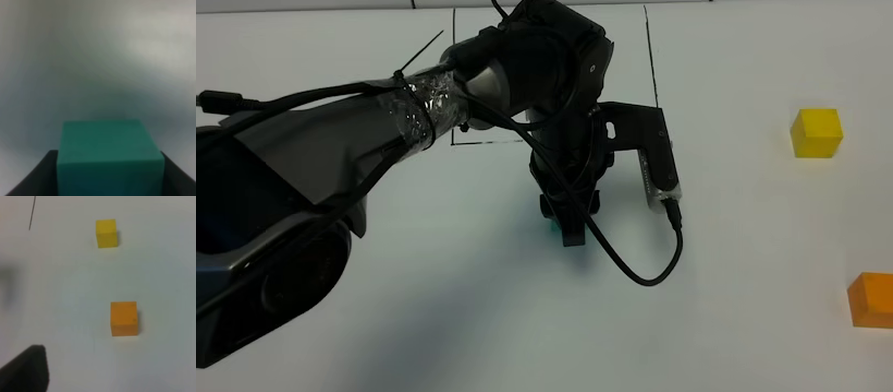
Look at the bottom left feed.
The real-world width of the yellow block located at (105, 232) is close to 4.1 cm.
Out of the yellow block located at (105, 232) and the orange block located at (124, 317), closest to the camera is the orange block.
